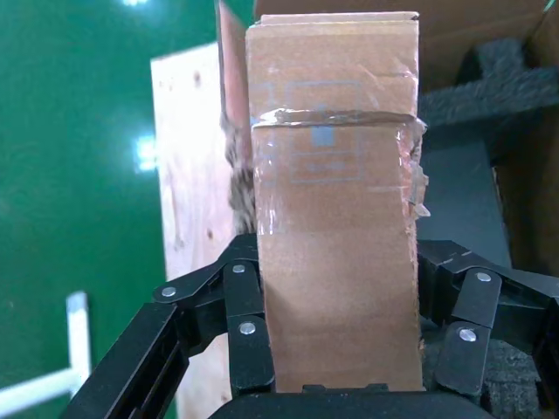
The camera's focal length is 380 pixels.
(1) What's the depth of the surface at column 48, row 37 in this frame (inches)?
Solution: 22.7
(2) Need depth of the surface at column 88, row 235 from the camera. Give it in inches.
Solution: 21.2
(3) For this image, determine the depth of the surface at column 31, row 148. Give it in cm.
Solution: 57.0
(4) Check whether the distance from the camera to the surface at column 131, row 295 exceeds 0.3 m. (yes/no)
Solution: yes
